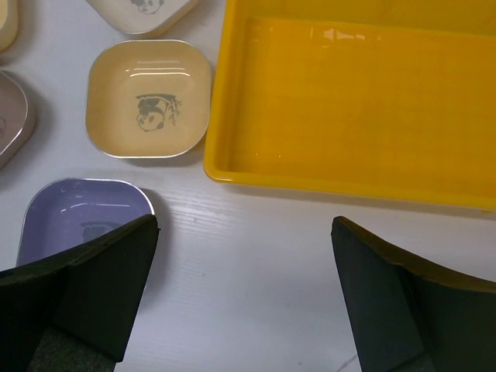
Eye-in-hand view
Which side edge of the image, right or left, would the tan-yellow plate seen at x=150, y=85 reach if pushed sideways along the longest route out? right
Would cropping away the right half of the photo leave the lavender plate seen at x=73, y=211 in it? yes
